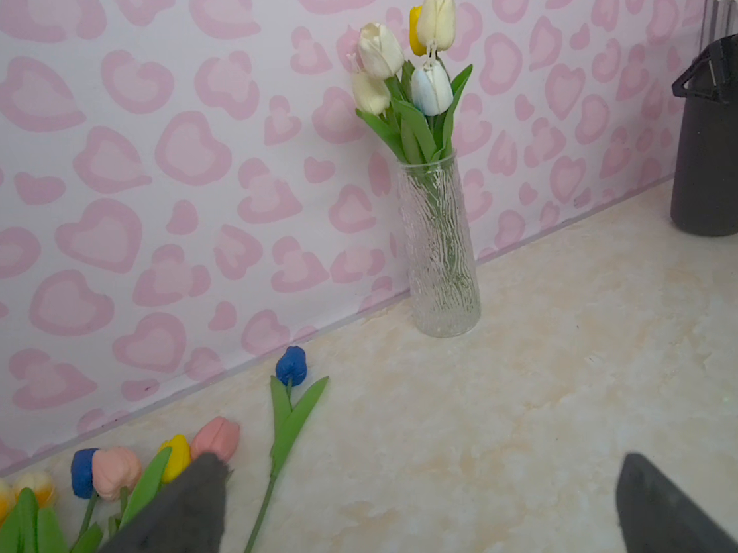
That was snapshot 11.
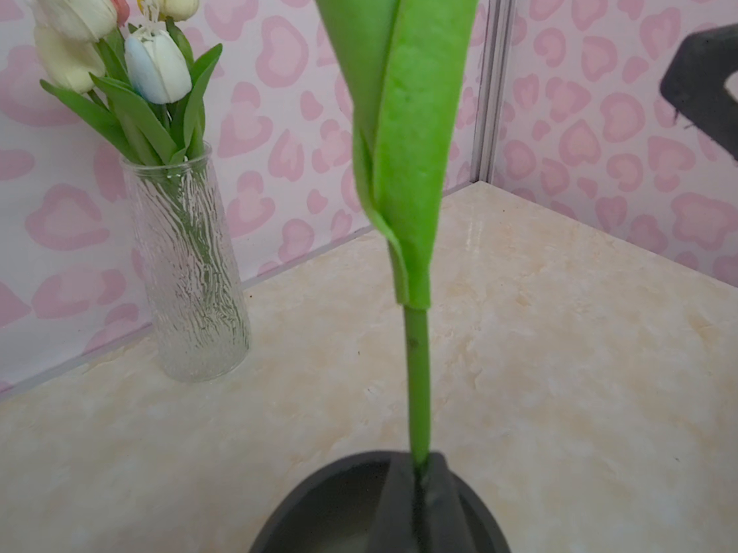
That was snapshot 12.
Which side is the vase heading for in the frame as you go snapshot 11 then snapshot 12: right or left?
Left

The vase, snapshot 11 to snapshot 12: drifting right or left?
Left

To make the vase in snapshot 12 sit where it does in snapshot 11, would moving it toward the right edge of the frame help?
Yes

